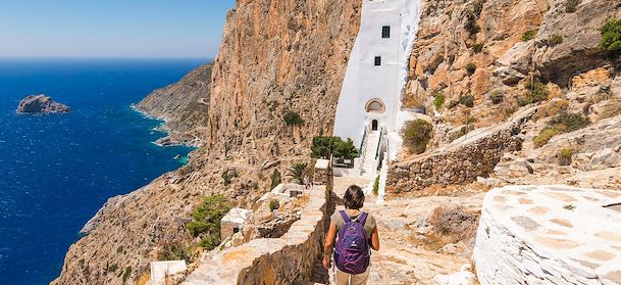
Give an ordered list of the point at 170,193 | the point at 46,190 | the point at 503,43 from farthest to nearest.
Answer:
1. the point at 46,190
2. the point at 170,193
3. the point at 503,43

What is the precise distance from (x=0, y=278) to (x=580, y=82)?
46983mm

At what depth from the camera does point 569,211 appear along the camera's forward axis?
5626mm

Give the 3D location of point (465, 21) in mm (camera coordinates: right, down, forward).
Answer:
(7650, -6147, 23037)

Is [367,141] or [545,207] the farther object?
[367,141]

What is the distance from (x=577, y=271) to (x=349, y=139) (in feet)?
89.5

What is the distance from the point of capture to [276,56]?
5157 cm

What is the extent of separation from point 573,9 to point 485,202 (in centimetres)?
1550

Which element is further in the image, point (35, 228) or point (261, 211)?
point (35, 228)

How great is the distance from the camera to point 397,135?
2393 cm

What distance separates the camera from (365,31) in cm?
3080

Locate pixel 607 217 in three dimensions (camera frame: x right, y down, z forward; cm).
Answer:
(335, 86, 552)

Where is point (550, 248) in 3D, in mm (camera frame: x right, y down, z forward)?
(2211, 1003, 4428)

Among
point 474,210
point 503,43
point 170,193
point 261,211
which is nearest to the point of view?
point 474,210

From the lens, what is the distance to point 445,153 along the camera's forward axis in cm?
1576

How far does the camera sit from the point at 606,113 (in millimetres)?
14181

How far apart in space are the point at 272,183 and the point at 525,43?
1913 cm

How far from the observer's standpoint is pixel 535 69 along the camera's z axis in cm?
1838

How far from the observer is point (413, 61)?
27.4m

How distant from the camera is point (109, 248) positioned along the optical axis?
32572mm

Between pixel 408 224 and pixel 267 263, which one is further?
pixel 408 224

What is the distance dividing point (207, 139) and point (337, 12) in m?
37.9

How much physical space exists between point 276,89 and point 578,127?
37.9 meters
